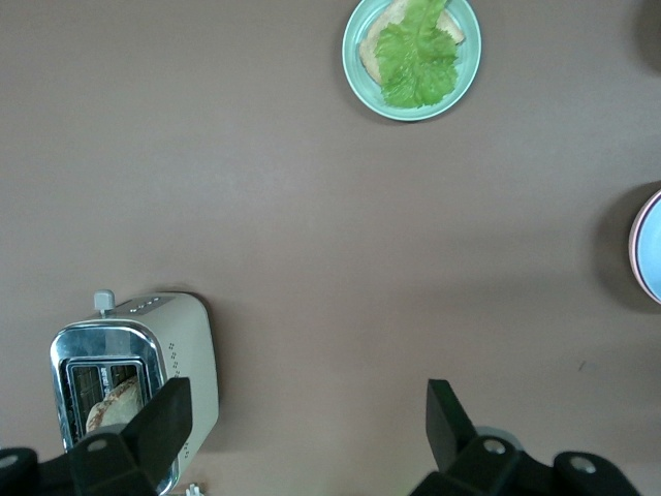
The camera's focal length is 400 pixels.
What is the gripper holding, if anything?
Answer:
Nothing.
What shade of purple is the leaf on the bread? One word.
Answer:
Green
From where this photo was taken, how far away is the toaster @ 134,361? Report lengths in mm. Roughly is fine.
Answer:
~497 mm
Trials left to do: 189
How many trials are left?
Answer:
There are 189 trials left.
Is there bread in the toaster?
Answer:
Yes, a slice of bread is in the toaster.
